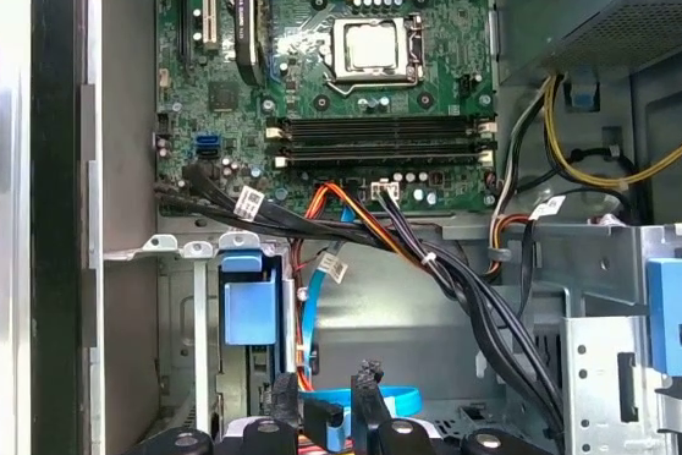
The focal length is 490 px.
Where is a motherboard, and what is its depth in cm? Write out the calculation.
Location: (325, 40)
Edge pixels: (159, 59), (490, 59)
Size in pixels = 490 − 159 = 331 px
True size ≈ 24.1 cm
Distance from the camera = focal length × true size / size in pixels = 490 × 24.1 / 331 = 35.7 cm
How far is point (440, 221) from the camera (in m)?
0.36
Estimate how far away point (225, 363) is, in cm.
20.9
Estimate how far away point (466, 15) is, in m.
0.35
